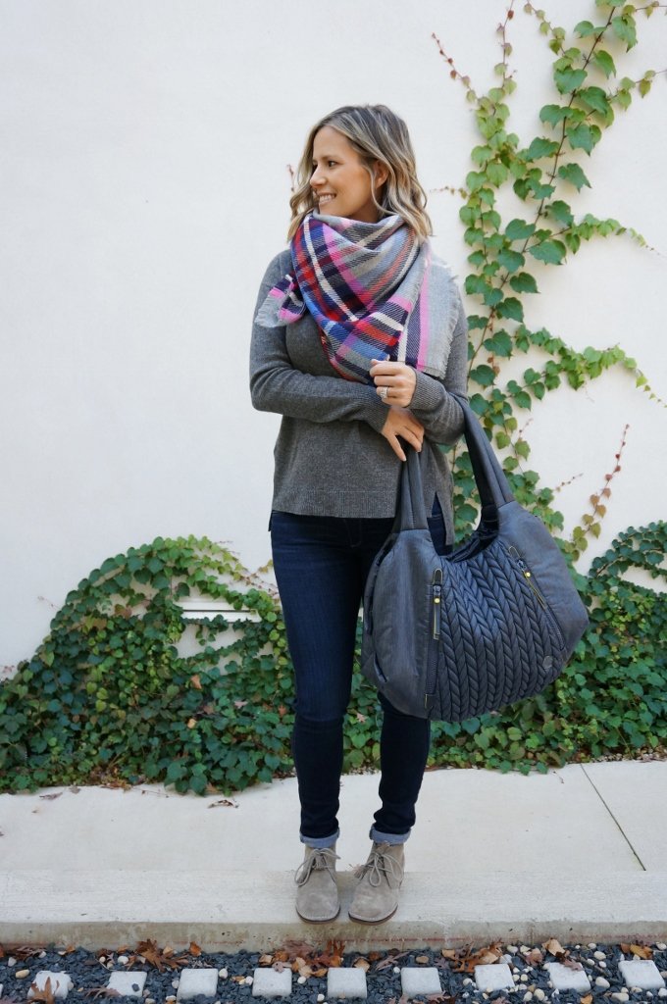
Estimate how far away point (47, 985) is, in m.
1.88
